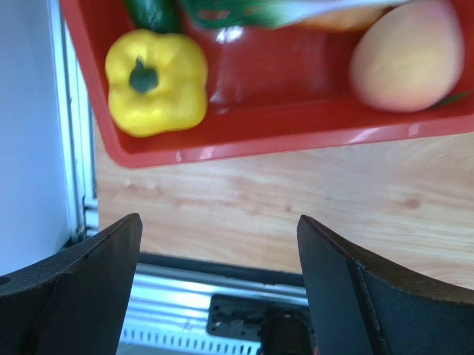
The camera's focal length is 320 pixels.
Not the length, the width: how wide is the yellow pepper? A rough figure will do. Just about 7 cm.
Estimate depth: the yellow fruit at (408, 55). A rough figure will do. 21 cm.
Tell me how far into the scene the yellow pepper sits, measured from the camera. A rough figure will do. 23 cm from the camera.
